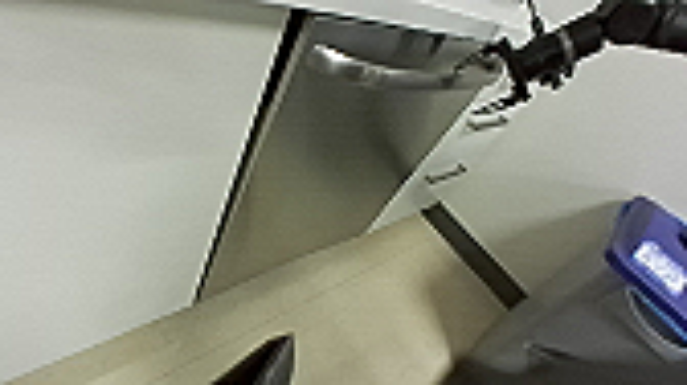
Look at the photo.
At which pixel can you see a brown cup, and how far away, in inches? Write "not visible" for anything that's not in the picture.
not visible
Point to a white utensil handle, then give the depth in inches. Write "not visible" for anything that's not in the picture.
not visible
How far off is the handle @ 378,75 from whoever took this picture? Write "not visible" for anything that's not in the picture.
About 20.5in.
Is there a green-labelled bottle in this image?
Nope.
